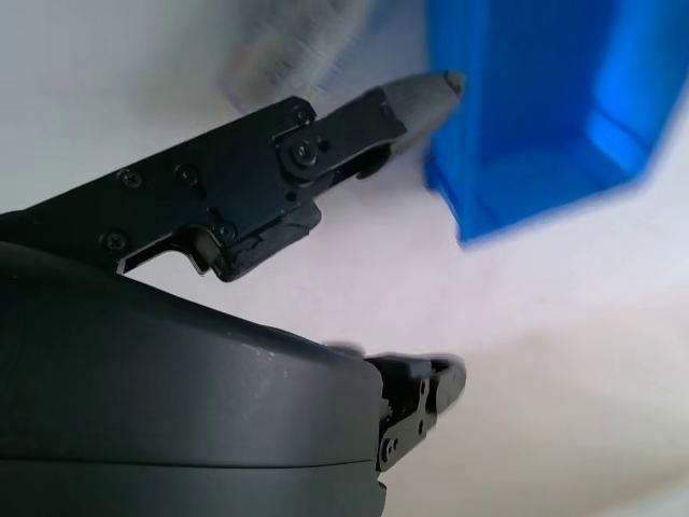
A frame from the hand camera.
depth from camera for pixel (212, 116)
Answer in millimetres. Roughly is fine. Reply in plain English.

The camera is 261 millimetres from pixel (212, 116).

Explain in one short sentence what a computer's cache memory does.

It keeps frequently used data close to the processor so it can be reached quickly.

Find the distance between the can seen at (292, 43) and the camera. Answer in millimetres. Roughly is fine. Reply in plain English.

Approximately 241 millimetres.

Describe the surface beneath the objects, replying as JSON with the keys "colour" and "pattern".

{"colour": "white", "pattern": "plain"}

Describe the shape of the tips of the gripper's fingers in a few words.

Tapered, with blunt ends

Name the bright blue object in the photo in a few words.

An open plastic bin

The tray seen at (537, 97) vs pixel (516, 18): is the first one farther from the camera?

Yes.

